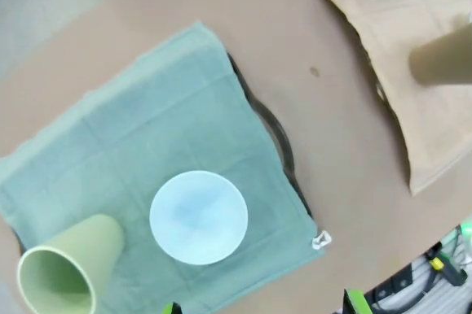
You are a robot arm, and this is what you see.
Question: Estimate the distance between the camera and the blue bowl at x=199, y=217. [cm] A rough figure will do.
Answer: 34 centimetres

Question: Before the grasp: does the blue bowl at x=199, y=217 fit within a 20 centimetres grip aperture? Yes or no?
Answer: yes

